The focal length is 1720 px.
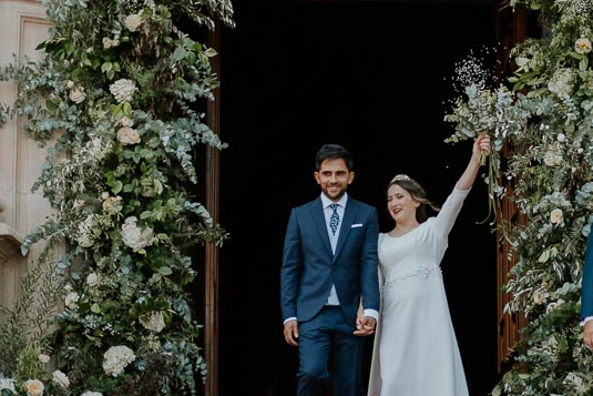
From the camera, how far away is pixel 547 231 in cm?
1089

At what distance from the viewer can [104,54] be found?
36.5 feet

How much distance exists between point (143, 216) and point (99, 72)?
1025 mm

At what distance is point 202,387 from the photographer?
41.9ft

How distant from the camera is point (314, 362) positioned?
10.3 m

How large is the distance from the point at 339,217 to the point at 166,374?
1.51m

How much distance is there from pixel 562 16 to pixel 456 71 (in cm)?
729

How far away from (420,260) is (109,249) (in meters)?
1.99

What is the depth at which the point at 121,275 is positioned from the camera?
35.3 feet

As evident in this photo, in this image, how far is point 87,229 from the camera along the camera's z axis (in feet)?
35.3

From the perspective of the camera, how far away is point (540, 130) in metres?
11.1

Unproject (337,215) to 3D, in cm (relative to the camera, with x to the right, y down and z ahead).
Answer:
(25, 11, 1042)

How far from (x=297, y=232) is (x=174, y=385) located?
137 cm

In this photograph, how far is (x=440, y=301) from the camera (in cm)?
1047

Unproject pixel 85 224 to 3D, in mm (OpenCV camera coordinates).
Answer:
(-1299, 163, 10761)

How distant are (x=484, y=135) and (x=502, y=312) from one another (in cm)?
238

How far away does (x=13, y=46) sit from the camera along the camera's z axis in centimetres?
1132

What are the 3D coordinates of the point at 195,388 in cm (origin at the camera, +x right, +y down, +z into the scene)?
(-68, 129, 1181)
